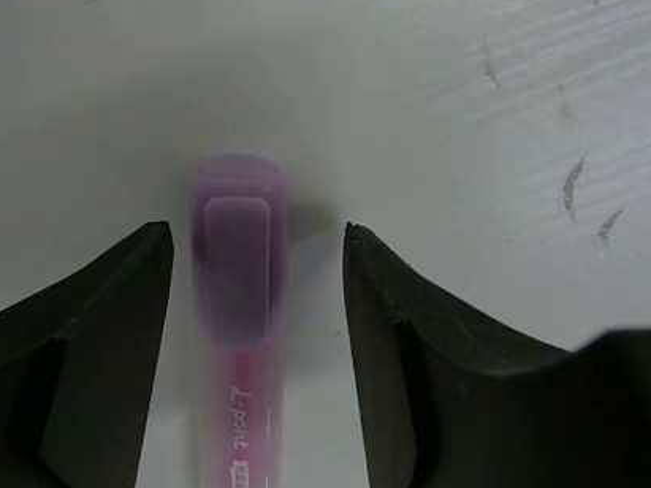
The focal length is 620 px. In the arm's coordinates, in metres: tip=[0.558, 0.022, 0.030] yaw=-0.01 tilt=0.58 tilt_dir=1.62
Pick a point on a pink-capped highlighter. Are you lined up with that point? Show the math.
Pink-capped highlighter: at (239, 190)
Spot straight below the gripper: (251, 238)
Gap right in the picture ≈ -0.002 m
Gap up in the picture ≈ 0.013 m
Picture right, in the arm's axes = (cos(yaw), sin(yaw)) = (cos(-0.01), sin(-0.01)) = (1.000, -0.010)
Picture up, in the arm's axes = (-sin(yaw), cos(yaw)) = (0.010, 1.000)
Move = gap right · picture right + gap up · picture up = -0.002 · (1.000, -0.010) + 0.013 · (0.010, 1.000) = (-0.002, 0.013) m
Target = tip + move = (0.558, 0.022) + (-0.002, 0.013) = (0.556, 0.035) m
Length of the move = √((-0.002)² + 0.013²) = 0.013 m
Lined up (within 0.02 m)? 0.013 < 0.02, so yes
